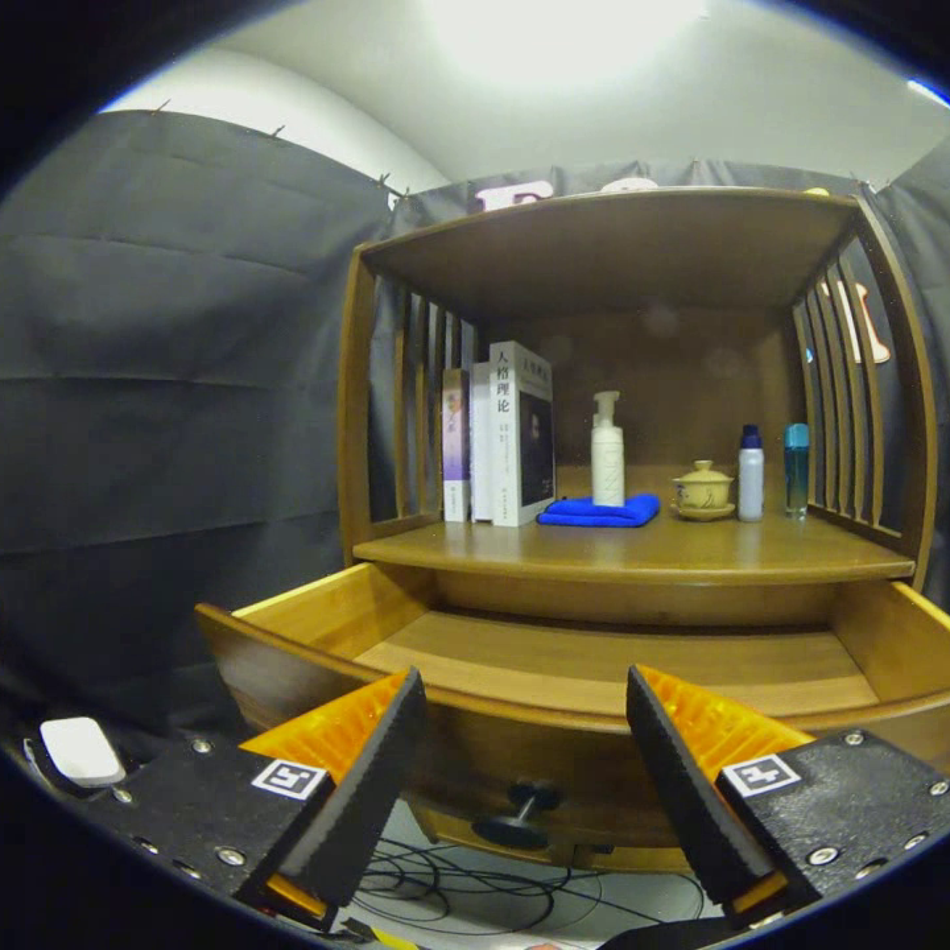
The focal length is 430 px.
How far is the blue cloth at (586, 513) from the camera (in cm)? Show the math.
Actual size ≈ 15.2 cm
Edges: (538, 516), (657, 509)
Apparent size = √((657 - 538)² + (516 - 509)²) = 119 px
Depth = focal length × actual size / apparent size = 430 × 15.2 / 119 = 54.9 cm
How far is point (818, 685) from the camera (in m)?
0.261
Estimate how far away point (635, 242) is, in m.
0.386
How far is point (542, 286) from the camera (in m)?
0.525
